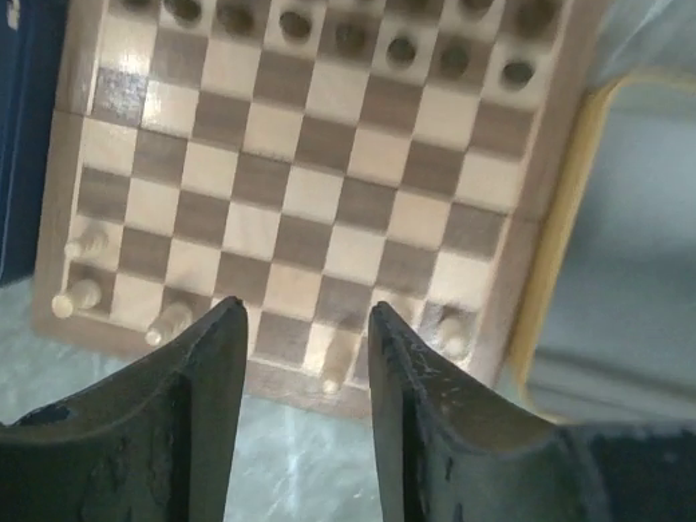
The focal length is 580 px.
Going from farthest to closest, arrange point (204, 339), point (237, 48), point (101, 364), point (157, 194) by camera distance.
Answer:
point (101, 364) > point (157, 194) > point (237, 48) > point (204, 339)

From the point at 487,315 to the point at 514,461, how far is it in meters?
0.297

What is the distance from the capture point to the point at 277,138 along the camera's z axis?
32.3cm

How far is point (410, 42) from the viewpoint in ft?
0.993

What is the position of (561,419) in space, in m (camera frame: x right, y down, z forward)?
(0.133, 0.099, 0.367)

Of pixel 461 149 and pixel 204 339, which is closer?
pixel 204 339

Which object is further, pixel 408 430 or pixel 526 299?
pixel 526 299

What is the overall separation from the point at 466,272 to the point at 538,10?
0.471 ft

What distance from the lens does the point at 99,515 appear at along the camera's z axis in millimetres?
63

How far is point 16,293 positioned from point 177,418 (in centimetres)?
35.1

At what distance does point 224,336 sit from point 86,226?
0.835 ft

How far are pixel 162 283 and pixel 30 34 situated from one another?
6.07 inches

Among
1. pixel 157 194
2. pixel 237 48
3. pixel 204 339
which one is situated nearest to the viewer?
pixel 204 339

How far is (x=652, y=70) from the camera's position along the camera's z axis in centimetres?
32.3

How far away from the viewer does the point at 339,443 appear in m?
0.384

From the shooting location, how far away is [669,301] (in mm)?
344

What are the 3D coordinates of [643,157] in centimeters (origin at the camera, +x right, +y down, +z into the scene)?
(16.7, -5.9, 33.0)

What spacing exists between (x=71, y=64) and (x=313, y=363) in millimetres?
224

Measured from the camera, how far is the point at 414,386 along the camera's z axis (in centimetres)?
9.1

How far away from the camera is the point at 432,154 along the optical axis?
0.317m

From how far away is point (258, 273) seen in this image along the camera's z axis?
34.0 cm

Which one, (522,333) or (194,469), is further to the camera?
(522,333)

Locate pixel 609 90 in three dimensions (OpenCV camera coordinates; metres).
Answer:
(0.126, -0.082, 0.277)
